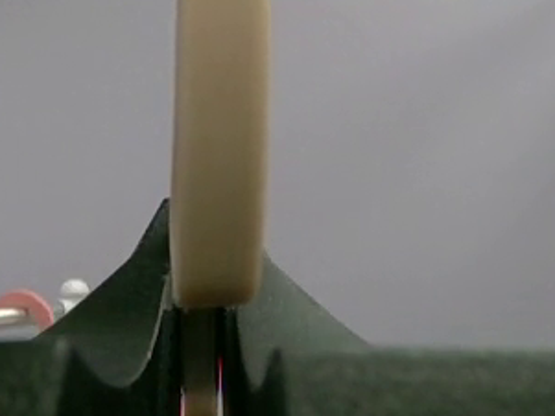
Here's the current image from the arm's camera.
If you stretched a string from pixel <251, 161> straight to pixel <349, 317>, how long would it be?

781 mm

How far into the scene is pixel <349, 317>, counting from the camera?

834 mm

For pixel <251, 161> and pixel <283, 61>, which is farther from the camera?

Pixel <283, 61>

